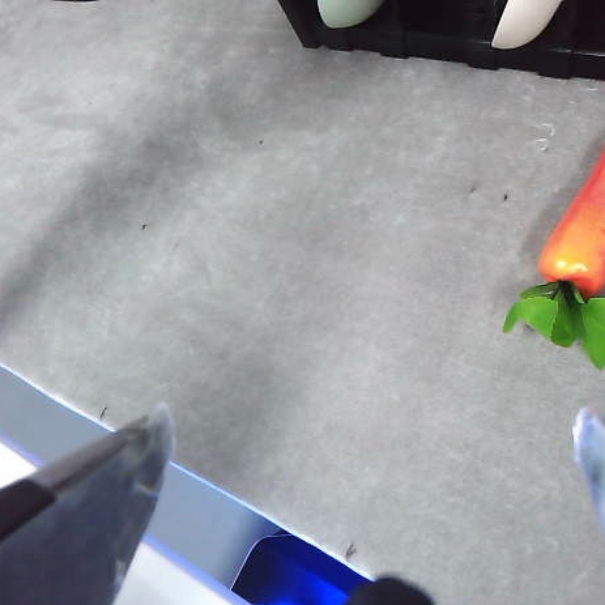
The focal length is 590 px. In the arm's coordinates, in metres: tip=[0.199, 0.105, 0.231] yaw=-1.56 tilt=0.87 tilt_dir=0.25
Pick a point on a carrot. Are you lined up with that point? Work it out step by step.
Carrot: at (579, 254)
Going straight down, the gripper lands at: (486, 533)
Error right in the picture: about 0.069 m
Error up in the picture: about 0.142 m
Picture right, in the arm's axes = (cos(yaw), sin(yaw)) = (cos(-1.56), sin(-1.56)) = (0.011, -1.000)
Picture up, in the arm's axes = (-sin(yaw), cos(yaw)) = (1.000, 0.011)
Move = error right * picture right + error up * picture up = 0.069 * (0.011, -1.000) + 0.142 * (1.000, 0.011) = (0.143, -0.067) m
Goal = tip + move = (0.199, 0.105) + (0.143, -0.067) = (0.342, 0.038) m
Distance to move = sqrt(0.143^2 + (-0.067)^2) = 0.158 m
Lined up (within 0.02 m)? 0.158 >= 0.02, so no
